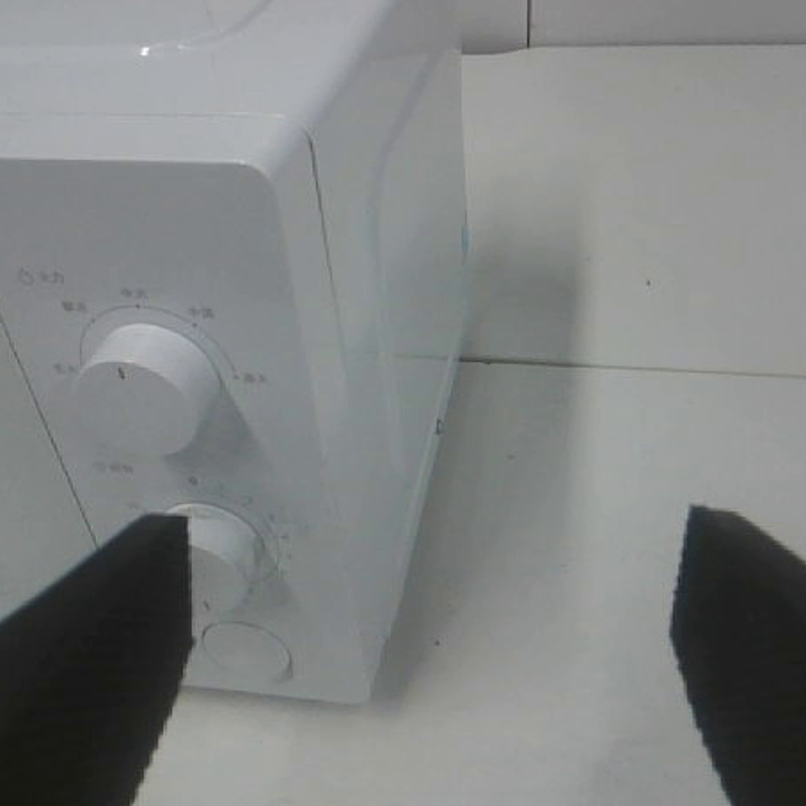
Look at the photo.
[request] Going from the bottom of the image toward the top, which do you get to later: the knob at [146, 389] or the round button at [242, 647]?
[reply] the knob
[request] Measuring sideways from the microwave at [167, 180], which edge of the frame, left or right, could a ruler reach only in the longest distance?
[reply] right
